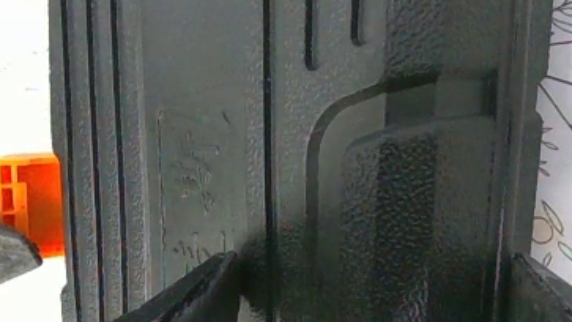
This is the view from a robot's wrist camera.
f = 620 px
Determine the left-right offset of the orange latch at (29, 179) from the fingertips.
11.3 cm left
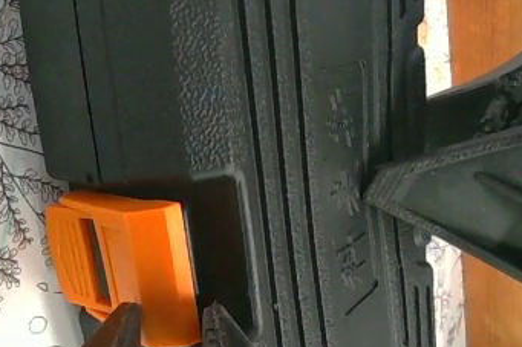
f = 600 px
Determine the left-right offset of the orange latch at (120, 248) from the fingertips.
1.2 cm left
